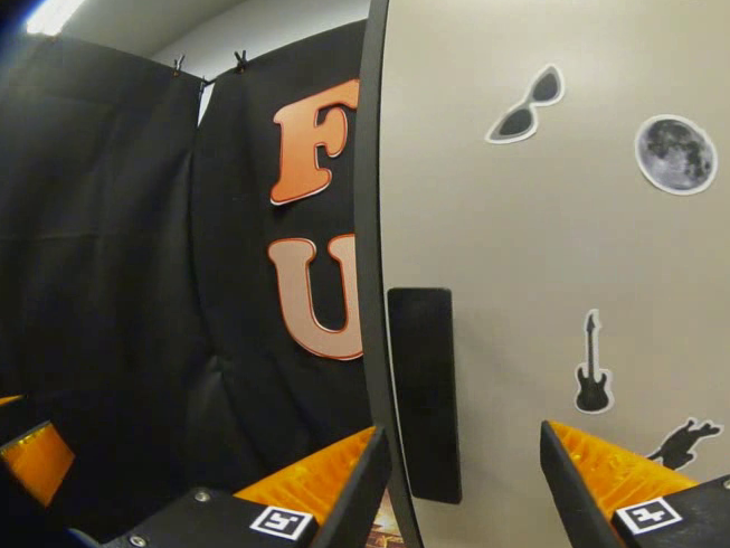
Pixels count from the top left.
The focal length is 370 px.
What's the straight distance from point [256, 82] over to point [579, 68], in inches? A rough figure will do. About 44 in.
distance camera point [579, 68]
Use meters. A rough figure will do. About 0.15 m.
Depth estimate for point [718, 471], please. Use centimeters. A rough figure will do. About 11 cm.
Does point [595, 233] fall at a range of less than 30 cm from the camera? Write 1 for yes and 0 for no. 1
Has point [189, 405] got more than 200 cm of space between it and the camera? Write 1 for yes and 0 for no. 0
